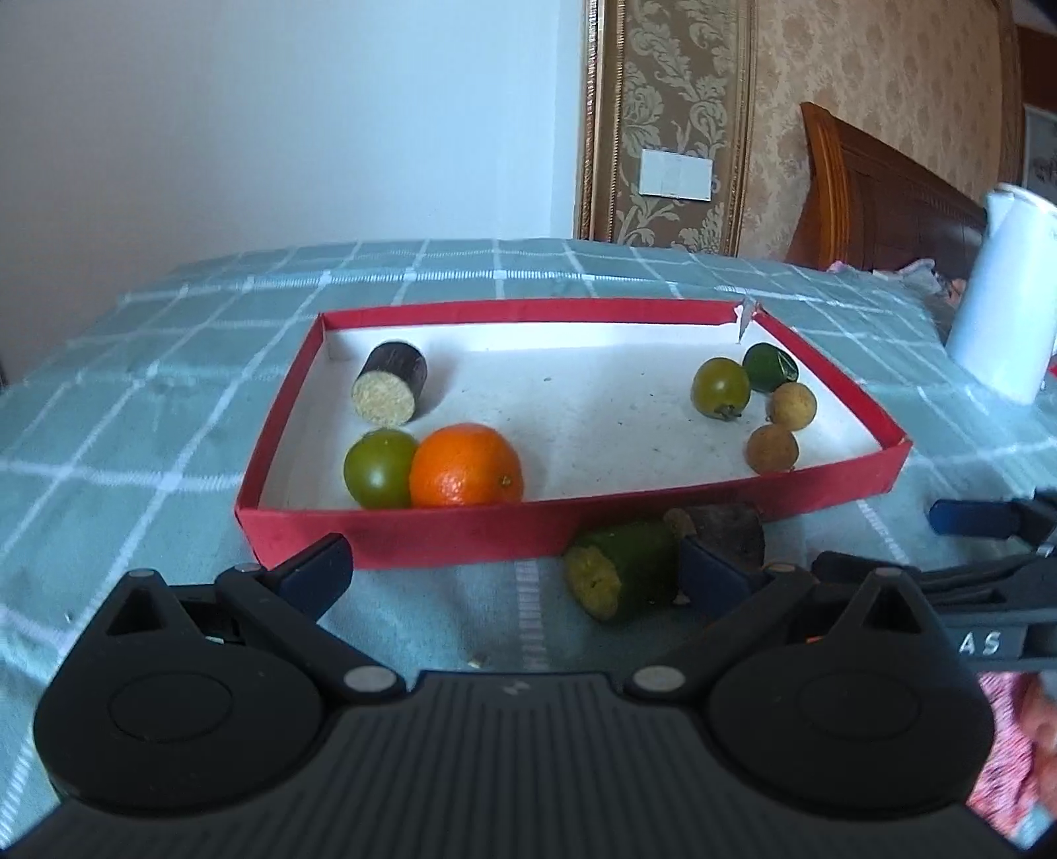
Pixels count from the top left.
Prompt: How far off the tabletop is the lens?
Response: approx. 145 millimetres

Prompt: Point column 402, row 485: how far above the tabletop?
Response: approx. 26 millimetres

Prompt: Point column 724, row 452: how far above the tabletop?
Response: approx. 0 millimetres

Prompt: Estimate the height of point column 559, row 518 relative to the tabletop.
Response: approx. 26 millimetres

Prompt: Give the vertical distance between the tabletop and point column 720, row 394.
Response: approx. 20 millimetres

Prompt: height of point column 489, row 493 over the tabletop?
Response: approx. 32 millimetres

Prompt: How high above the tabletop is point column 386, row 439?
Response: approx. 35 millimetres

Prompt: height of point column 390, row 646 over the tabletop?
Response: approx. 0 millimetres

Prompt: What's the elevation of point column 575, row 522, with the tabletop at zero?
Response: approx. 23 millimetres

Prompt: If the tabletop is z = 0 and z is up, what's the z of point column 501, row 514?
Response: approx. 31 millimetres

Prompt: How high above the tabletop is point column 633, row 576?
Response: approx. 26 millimetres

